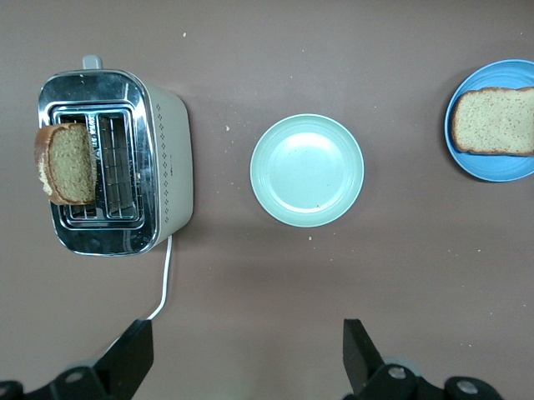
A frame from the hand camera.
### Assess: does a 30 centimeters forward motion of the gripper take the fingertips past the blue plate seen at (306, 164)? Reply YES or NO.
NO

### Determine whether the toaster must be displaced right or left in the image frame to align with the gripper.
right

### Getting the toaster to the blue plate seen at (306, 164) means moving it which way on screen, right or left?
right

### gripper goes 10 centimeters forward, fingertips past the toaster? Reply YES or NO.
NO

